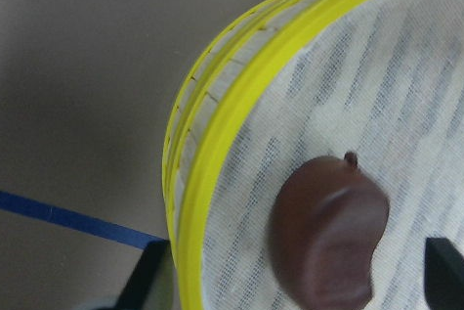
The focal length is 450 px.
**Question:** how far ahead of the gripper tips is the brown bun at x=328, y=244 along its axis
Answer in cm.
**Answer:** Close to 0.7 cm.

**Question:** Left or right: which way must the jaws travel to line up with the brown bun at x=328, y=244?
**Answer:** The answer is right.

